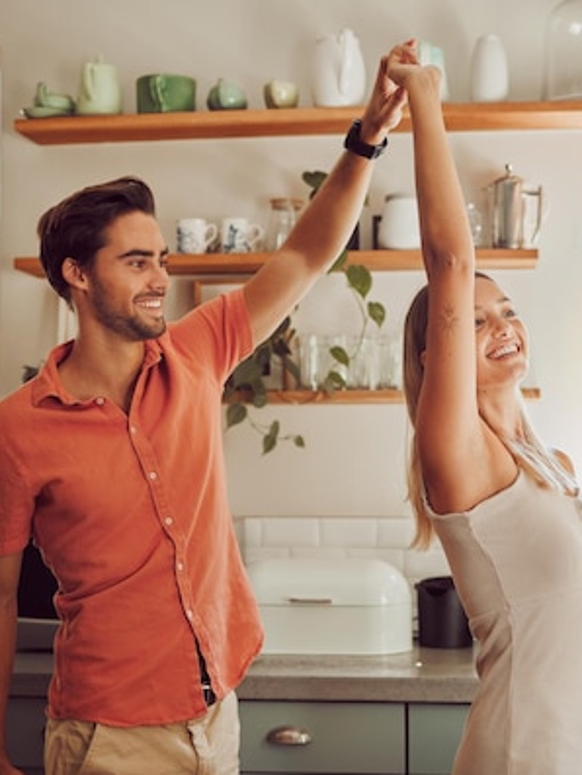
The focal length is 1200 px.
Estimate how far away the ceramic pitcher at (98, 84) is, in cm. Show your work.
Edges: (98, 60), (98, 115)
Actual size ≈ 14.8 cm
Size in pixels = 115 − 60 = 55 px
Distance from the camera = focal length × actual size ÷ size in pixels = 1200 × 14.8 ÷ 55 = 322.9 cm
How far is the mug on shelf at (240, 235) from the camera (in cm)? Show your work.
Edges: (219, 235), (262, 235)
Actual size ≈ 11.4 cm
Size in pixels = 262 − 219 = 43 px
Distance from the camera = focal length × actual size ÷ size in pixels = 1200 × 11.4 ÷ 43 = 318.1 cm
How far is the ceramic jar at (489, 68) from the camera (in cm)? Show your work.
Edges: (489, 33), (489, 102)
Actual size ≈ 17.8 cm
Size in pixels = 102 − 33 = 69 px
Distance from the camera = focal length × actual size ÷ size in pixels = 1200 × 17.8 ÷ 69 = 309.6 cm
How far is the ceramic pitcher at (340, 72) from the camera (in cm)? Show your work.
Edges: (344, 28), (344, 107)
Actual size ≈ 20.5 cm
Size in pixels = 107 − 28 = 79 px
Distance from the camera = focal length × actual size ÷ size in pixels = 1200 × 20.5 ÷ 79 = 311.4 cm
